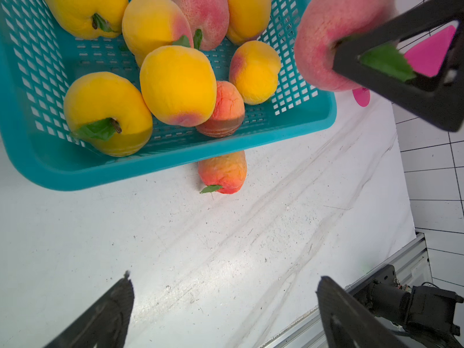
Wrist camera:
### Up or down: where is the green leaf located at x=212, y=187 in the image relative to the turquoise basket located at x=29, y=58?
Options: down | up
down

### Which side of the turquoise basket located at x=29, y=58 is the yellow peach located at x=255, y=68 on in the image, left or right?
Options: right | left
right

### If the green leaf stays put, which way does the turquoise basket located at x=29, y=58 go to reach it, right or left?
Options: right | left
right

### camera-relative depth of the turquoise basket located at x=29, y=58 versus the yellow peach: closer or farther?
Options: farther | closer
closer

